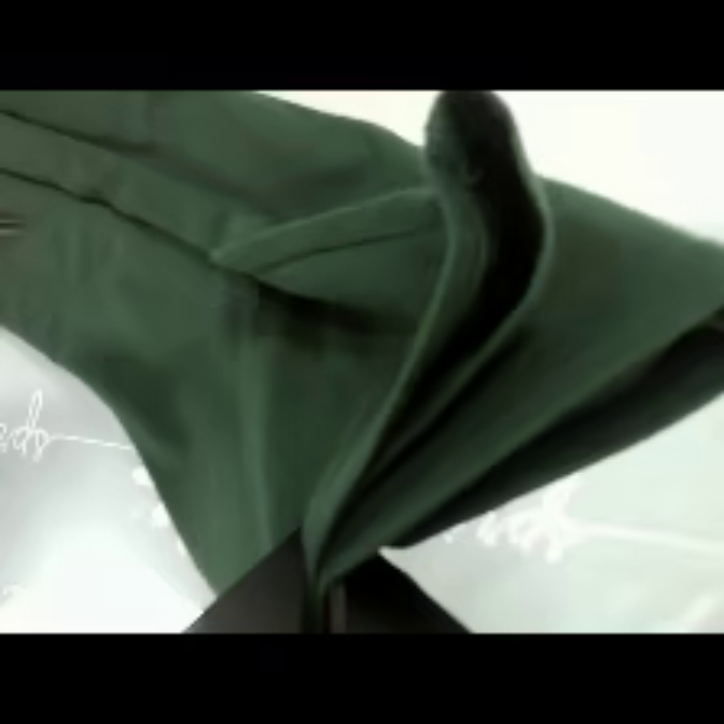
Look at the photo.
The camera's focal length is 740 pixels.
What depth does the camera see the spot at pixel (43, 557) at? Measure in millimetres. Leave out the unit.
382
How far is the spot at pixel (644, 489) from where the picture was taken? Measure in millimetres. Leave out the unit.
326
How far is the spot at pixel (644, 159) from where the picture was taken? Measure in millimetres. Leave out the unit.
300
How far off is the spot at pixel (657, 612) from whoever took this picture? Measure in millimetres. Leave out the unit.
331
At what distance from the camera does the spot at pixel (618, 499) appear? Measure in millimetres. Leave out the unit.
331
